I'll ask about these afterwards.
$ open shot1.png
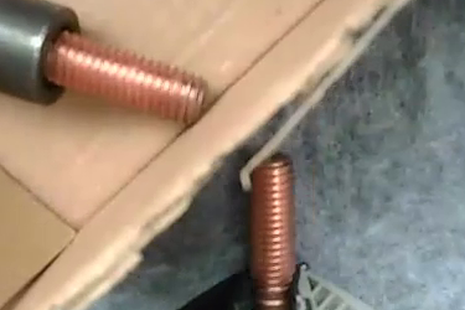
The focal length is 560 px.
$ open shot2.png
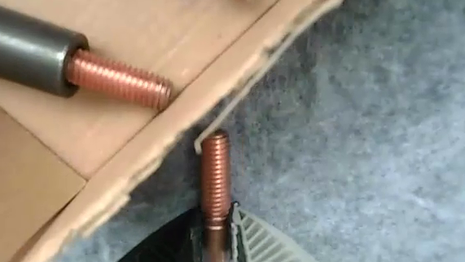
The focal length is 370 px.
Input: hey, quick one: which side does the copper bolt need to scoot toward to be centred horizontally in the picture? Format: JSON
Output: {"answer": "right"}
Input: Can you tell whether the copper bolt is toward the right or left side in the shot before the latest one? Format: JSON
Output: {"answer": "left"}
